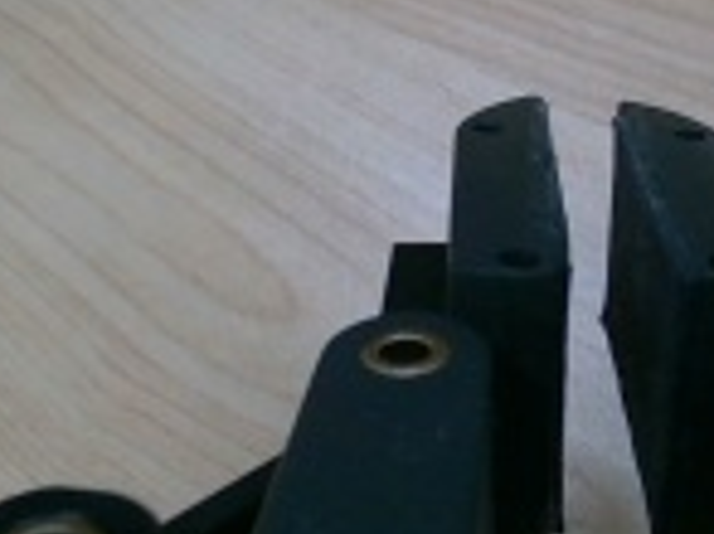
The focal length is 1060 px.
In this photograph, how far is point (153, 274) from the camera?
158mm

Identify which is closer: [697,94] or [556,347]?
[556,347]

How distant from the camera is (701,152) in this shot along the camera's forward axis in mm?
91

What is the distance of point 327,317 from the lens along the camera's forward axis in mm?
149

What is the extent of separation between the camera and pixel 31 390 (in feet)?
0.50

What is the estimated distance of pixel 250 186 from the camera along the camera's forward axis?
0.16m

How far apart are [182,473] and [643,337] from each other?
0.246 ft

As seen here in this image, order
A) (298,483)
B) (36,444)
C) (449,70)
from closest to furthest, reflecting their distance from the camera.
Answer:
1. (298,483)
2. (36,444)
3. (449,70)

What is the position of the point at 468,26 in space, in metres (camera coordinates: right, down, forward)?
(0.019, -0.040, 0.173)

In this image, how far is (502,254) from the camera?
81 millimetres

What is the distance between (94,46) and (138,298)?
0.173 feet

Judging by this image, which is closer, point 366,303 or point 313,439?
point 313,439

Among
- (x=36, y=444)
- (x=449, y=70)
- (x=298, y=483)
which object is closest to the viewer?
(x=298, y=483)

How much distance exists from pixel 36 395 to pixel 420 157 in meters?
0.06

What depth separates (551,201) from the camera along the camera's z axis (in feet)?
0.28

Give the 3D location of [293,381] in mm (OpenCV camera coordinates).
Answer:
(-8, 15, 145)

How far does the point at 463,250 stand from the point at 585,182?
7.5 cm

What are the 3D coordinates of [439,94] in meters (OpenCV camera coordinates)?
(0.013, -0.028, 0.167)

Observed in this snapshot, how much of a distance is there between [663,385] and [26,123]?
0.13m

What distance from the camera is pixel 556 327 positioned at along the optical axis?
78 millimetres

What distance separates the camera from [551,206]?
0.282 ft

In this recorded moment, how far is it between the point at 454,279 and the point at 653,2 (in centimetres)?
11.0

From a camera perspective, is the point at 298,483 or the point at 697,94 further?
the point at 697,94
